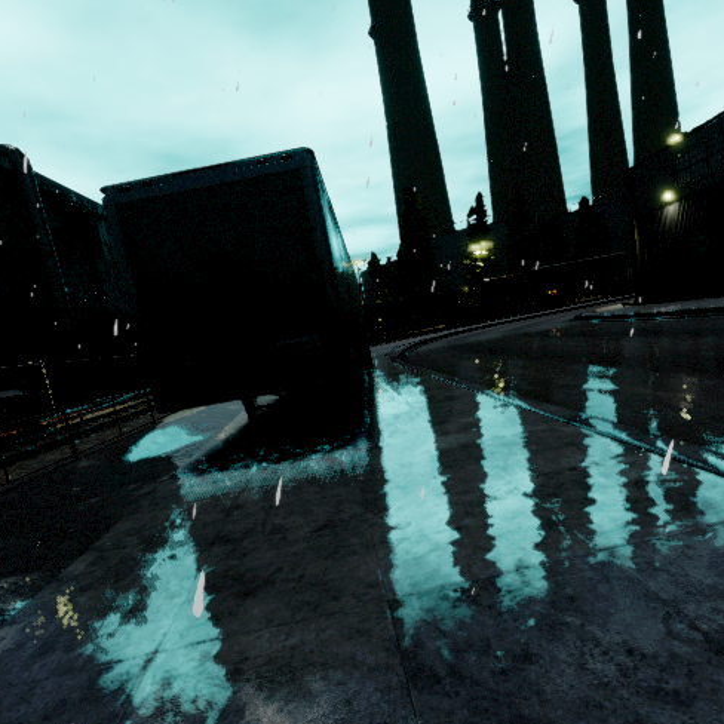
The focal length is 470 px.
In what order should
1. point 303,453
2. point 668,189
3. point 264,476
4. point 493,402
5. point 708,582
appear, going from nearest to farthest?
point 708,582 → point 264,476 → point 303,453 → point 493,402 → point 668,189

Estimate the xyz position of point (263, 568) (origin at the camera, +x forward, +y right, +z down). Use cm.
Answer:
(316, -67, 143)

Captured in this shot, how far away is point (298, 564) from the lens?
3.12 m

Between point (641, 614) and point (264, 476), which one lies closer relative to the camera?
point (641, 614)

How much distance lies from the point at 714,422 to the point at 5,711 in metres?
6.59

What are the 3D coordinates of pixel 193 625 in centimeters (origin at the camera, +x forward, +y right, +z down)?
(261, -96, 151)

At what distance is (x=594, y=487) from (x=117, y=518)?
243 inches

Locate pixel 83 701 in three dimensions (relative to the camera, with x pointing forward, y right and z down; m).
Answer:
(2.14, -1.31, 1.61)

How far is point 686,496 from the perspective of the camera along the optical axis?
3046 mm

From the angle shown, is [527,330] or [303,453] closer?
[303,453]

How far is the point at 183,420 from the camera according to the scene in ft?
46.8

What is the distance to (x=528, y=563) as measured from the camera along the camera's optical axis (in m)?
2.60

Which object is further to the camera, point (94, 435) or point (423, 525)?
point (94, 435)

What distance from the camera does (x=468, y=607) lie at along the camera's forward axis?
2.29 m

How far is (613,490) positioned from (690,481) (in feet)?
1.70

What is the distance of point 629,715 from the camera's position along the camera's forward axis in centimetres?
151

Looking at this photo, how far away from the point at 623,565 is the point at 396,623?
1.24m

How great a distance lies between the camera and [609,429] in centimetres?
478

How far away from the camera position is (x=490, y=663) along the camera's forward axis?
188cm

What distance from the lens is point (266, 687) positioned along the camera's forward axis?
1.99m

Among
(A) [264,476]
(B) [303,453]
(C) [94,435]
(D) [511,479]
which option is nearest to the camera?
(D) [511,479]

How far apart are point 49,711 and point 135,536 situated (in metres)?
2.29

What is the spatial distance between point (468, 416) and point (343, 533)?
3.73 metres
